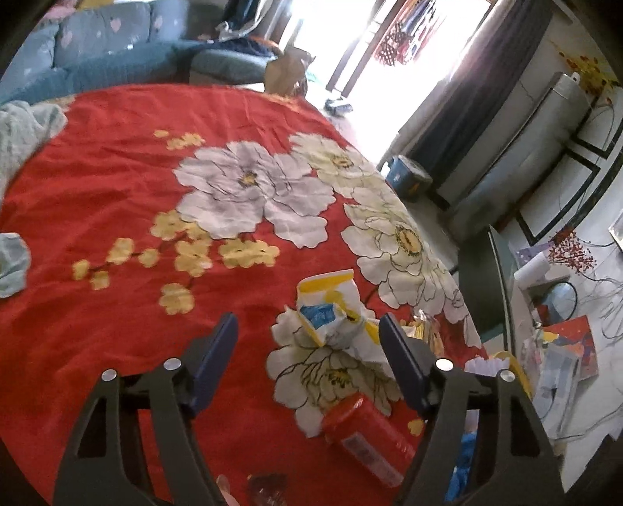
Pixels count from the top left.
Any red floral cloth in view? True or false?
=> True.
